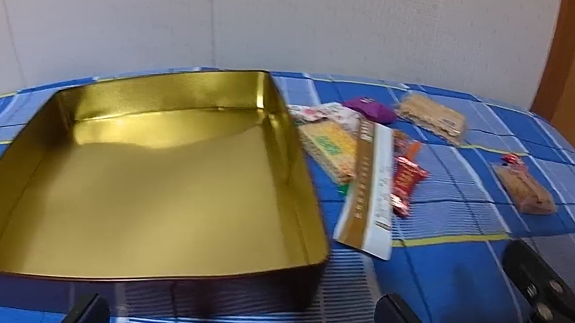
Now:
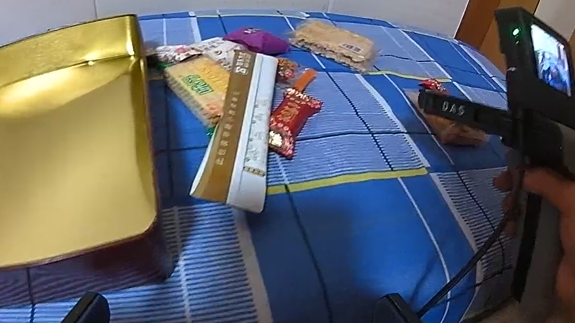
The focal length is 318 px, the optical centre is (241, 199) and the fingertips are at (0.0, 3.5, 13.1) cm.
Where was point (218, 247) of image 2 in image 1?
[350, 285]
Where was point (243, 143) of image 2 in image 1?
[374, 201]
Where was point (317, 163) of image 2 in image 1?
[426, 224]
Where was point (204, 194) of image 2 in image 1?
[346, 241]
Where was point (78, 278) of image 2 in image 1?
[229, 299]
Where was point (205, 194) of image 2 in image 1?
[347, 240]
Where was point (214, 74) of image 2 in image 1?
[341, 137]
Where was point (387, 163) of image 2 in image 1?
[478, 228]
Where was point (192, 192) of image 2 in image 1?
[337, 238]
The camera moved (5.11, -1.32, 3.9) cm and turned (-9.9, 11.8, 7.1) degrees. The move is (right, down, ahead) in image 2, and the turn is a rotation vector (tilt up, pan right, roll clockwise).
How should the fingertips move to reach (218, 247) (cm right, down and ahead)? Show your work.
Match in image 1: (350, 285)
Lens distortion: too large to triangulate
Depth ≈ 19.1 cm
Right of the camera = (x − centre x) × depth ÷ focal length = (218 − 241) × 19.1 ÷ 318 = -1.4 cm
Down from the camera = (y − centre y) × depth ÷ focal length = (247 − 199) × 19.1 ÷ 318 = 2.9 cm
Offset = (right, down, depth) − fingertips = (-1.4, 2.9, 19.1) − (0.0, 3.5, 13.1) = (-1.4, -0.6, 6.0) cm
Is that point where the fingertips would close? no
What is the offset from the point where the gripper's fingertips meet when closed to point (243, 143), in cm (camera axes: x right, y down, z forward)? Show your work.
Match in image 1: (374, 201)
Lens distortion: too large to triangulate
Depth ≈ 21.2 cm
Right of the camera = (x − centre x) × depth ÷ focal length = (243 − 241) × 21.2 ÷ 318 = 0.1 cm
Down from the camera = (y − centre y) × depth ÷ focal length = (143 − 199) × 21.2 ÷ 318 = -3.7 cm
Offset = (right, down, depth) − fingertips = (0.1, -3.7, 21.2) − (0.0, 3.5, 13.1) = (0.1, -7.2, 8.1) cm
Is that point where the fingertips would close? no
